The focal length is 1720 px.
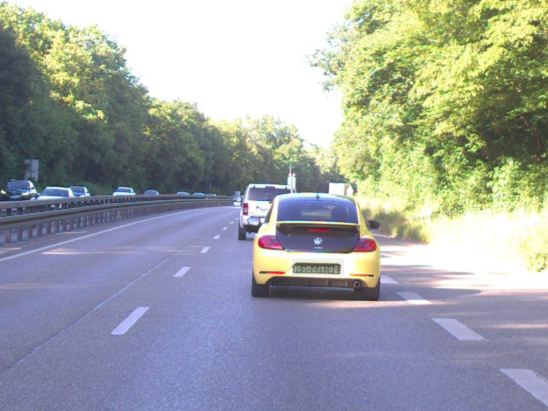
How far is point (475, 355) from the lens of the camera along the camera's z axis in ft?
52.1

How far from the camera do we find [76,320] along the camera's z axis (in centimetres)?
1871

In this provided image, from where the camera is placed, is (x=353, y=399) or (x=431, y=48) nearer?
(x=353, y=399)

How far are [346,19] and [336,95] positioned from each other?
3318 mm

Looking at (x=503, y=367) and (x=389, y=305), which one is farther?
(x=389, y=305)

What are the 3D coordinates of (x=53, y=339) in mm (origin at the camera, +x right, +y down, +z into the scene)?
(-2103, 1270, 16442)

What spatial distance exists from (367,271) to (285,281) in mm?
1085

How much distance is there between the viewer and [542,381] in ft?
45.4

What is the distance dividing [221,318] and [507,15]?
1362 inches

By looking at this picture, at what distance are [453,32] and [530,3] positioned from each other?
3.22m

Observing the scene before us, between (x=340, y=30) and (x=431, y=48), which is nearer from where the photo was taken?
(x=431, y=48)

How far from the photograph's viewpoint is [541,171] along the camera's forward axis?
2446 inches

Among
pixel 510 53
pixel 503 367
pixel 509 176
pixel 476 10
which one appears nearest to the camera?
pixel 503 367

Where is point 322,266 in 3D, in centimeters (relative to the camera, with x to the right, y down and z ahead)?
(64, 79, 2237)

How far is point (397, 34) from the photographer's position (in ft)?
203

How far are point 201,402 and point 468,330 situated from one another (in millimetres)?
6980

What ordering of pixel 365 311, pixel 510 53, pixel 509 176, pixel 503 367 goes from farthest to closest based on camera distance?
1. pixel 509 176
2. pixel 510 53
3. pixel 365 311
4. pixel 503 367

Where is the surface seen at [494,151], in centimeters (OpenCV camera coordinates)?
(1011, -248, 7901)

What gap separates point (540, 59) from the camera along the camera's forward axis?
53.9 metres

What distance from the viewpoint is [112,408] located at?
11.7m

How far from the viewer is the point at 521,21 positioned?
51798 millimetres

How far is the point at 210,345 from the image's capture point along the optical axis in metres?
16.3

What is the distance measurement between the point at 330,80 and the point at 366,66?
13.2 meters
